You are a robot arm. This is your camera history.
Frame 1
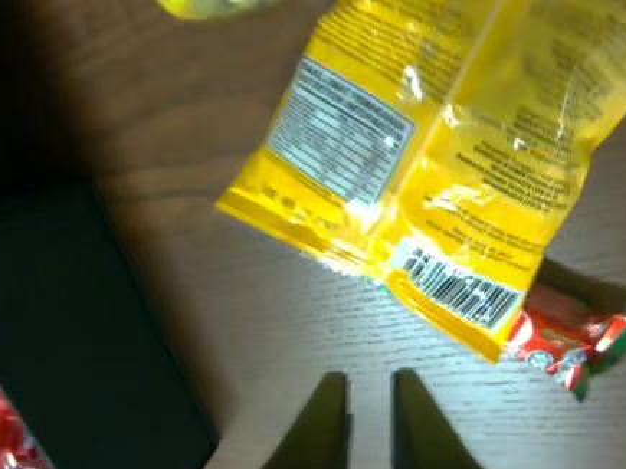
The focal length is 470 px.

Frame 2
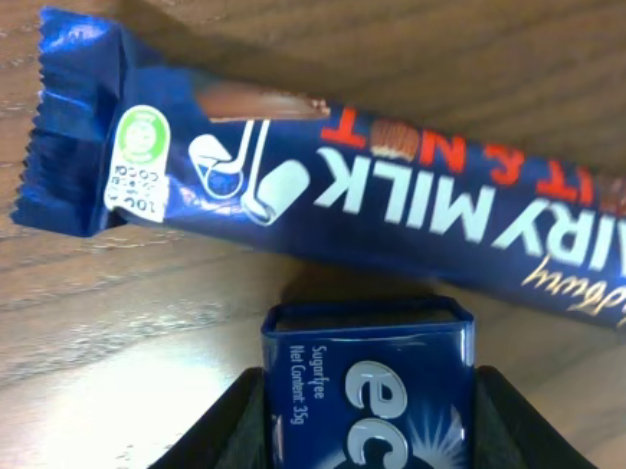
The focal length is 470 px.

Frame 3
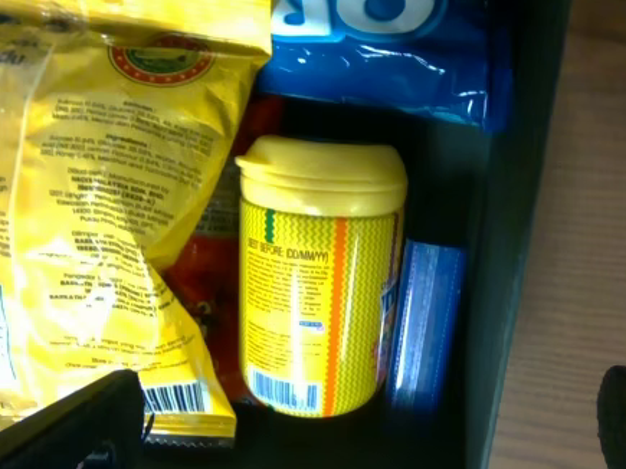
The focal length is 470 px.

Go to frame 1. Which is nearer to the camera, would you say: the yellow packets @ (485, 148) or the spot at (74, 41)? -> the yellow packets @ (485, 148)
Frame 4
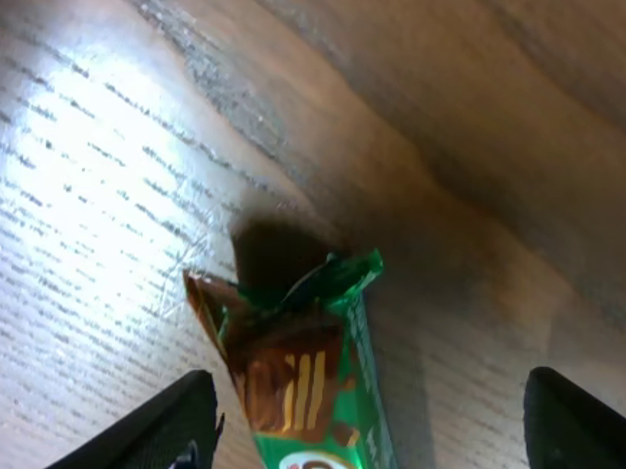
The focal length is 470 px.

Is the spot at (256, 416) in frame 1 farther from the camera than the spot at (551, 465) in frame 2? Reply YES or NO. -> YES
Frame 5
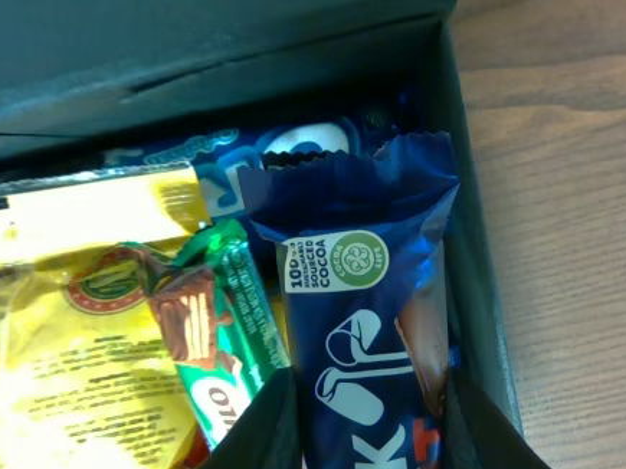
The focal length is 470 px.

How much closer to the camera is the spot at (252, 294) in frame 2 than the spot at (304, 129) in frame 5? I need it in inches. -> 1.8 in
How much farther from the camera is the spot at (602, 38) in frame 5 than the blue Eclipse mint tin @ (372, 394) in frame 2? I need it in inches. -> 3.5 in
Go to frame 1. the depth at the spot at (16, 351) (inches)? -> about 7.7 in
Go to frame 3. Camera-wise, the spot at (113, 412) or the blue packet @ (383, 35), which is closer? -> the spot at (113, 412)
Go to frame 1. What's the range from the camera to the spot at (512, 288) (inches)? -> about 5.3 in
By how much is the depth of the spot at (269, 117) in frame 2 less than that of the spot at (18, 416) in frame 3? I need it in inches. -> 3.1 in
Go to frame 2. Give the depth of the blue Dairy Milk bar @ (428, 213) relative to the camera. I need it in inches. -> about 3.1 in
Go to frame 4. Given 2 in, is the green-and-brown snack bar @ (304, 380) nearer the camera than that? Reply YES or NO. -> NO
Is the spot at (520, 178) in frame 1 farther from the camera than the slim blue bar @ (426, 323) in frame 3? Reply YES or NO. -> NO
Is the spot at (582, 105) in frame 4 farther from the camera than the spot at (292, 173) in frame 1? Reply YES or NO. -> NO
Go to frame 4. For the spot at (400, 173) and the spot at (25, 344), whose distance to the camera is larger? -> the spot at (25, 344)
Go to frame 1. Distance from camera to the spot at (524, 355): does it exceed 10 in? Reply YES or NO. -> NO
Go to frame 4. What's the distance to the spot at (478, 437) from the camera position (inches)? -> about 4.5 in
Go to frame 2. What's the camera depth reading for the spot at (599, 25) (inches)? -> about 3.7 in
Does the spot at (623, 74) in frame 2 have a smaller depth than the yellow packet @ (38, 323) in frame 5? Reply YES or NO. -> YES
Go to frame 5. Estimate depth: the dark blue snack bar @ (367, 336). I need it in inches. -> about 3.1 in
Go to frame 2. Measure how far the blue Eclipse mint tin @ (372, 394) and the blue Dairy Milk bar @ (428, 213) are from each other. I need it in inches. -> about 1.3 in
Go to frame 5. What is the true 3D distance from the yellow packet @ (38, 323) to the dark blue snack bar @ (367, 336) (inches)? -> about 4.2 in
